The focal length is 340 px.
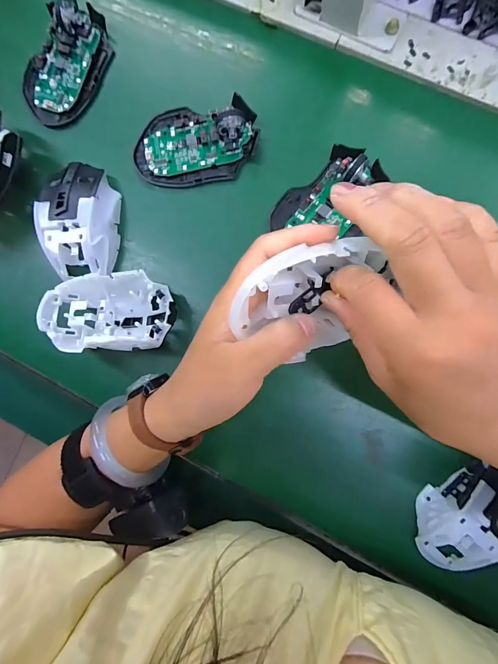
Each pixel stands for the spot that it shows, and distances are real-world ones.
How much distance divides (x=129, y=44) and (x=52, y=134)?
0.11 metres

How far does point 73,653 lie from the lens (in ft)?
0.53

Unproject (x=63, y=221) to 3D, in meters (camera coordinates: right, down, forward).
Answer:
(-0.160, -0.095, 0.290)

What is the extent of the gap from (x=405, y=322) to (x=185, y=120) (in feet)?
0.92

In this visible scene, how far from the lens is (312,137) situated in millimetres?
345

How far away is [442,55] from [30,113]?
0.39 meters

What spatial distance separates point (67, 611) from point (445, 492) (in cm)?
27.6

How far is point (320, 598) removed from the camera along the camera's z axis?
0.21 meters

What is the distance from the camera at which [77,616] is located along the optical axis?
17.8cm

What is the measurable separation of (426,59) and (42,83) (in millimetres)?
358

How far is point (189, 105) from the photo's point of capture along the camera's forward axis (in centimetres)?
31.8

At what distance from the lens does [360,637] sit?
0.648 ft

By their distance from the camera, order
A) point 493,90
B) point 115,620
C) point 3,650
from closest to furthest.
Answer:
point 3,650, point 115,620, point 493,90

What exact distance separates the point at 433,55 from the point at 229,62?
0.606ft

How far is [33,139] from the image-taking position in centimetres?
33.4

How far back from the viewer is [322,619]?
0.644 feet

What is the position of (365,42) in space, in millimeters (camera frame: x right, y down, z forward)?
(107, -264, 308)

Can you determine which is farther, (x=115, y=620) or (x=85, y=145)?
(x=85, y=145)

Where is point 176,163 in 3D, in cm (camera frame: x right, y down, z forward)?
(-6.7, -15.5, 31.1)

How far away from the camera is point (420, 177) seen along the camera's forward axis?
36.9cm

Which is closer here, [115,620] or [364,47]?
[115,620]

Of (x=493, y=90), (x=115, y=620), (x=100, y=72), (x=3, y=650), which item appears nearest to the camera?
(x=3, y=650)
